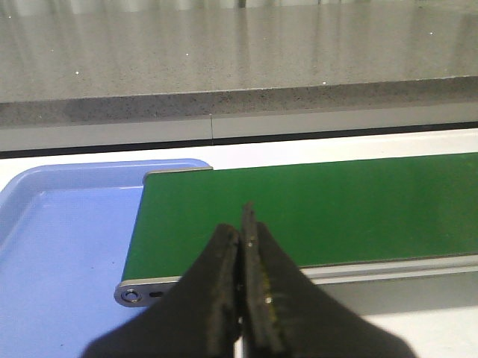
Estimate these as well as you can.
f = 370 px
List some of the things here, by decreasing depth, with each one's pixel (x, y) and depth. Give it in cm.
1. blue plastic tray: [66, 230], 43.4 cm
2. green board: [388, 209], 35.3 cm

